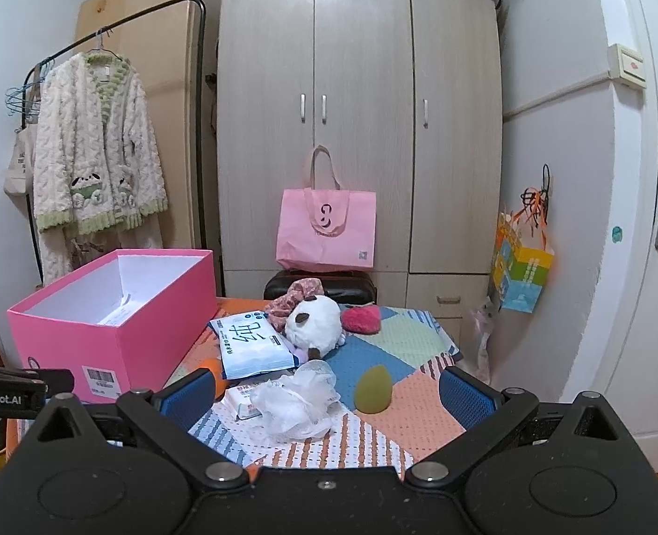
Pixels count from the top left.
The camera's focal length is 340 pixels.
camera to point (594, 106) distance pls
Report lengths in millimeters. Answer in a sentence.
Relative to the camera, point (594, 106) sits at a depth of 571 millimeters.
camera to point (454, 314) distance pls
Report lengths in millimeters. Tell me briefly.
The scene depth at point (454, 314) is 1340 millimeters.
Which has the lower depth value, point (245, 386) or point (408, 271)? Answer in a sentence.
From the camera's viewpoint, the closer of point (245, 386) and point (408, 271) is point (245, 386).
